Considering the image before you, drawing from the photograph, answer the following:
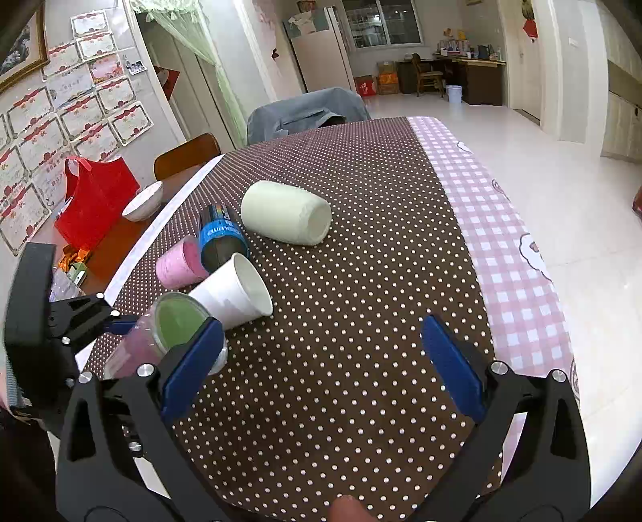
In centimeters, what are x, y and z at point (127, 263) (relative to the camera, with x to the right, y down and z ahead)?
(-44.6, 3.0, 44.1)

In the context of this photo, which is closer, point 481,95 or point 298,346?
point 298,346

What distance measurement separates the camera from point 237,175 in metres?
0.58

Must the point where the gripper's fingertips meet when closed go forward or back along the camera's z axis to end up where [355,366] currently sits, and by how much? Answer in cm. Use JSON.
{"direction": "forward", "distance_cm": 6.8}

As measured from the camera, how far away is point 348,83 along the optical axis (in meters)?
3.08

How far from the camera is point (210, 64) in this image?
5.440ft

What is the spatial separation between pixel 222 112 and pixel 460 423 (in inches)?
103.84

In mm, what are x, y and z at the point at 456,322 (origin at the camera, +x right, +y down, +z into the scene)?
(123, 66, 196)

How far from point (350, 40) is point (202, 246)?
16.412ft

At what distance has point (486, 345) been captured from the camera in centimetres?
17.1

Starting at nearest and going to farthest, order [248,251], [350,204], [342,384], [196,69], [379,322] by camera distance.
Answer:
[342,384] → [379,322] → [248,251] → [350,204] → [196,69]

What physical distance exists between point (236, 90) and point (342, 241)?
238.4 centimetres

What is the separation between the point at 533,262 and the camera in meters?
0.21

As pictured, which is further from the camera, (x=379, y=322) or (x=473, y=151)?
(x=473, y=151)

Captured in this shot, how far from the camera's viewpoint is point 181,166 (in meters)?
0.96

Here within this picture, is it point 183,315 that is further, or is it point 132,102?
point 132,102

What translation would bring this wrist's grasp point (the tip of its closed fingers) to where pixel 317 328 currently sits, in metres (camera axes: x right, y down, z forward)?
(-0.005, 0.039, 0.104)

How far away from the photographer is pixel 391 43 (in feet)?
10.73

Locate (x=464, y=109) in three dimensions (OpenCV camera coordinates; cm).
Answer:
(191.8, -190.0, 254.7)

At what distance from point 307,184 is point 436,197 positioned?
227 millimetres

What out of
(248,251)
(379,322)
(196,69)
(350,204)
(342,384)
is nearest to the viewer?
(342,384)

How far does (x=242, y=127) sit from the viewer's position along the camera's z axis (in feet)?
7.04

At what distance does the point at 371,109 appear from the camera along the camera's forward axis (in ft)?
10.39

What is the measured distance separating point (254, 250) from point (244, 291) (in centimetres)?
13.1

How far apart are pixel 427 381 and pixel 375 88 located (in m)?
4.80

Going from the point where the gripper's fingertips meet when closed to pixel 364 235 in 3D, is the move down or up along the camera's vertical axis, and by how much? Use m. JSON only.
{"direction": "up", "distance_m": 0.056}

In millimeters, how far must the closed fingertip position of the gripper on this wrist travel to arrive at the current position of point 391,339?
106
